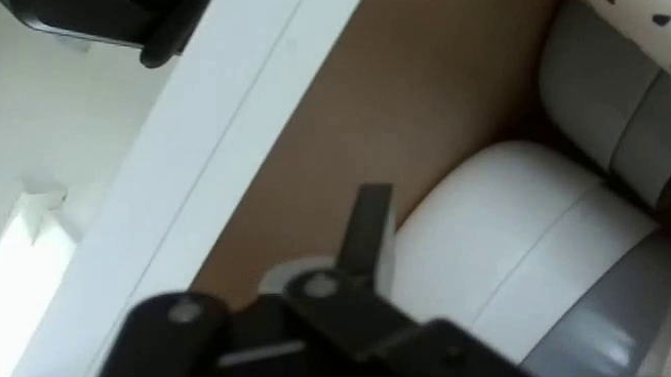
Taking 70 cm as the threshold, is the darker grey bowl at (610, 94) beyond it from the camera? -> no
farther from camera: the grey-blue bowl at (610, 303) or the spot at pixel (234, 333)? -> the grey-blue bowl at (610, 303)
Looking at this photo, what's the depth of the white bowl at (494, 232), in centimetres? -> 37.7 cm
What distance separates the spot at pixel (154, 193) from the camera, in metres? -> 0.282 m
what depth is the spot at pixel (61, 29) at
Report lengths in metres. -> 0.448 m
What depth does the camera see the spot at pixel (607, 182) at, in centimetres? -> 41.8 cm
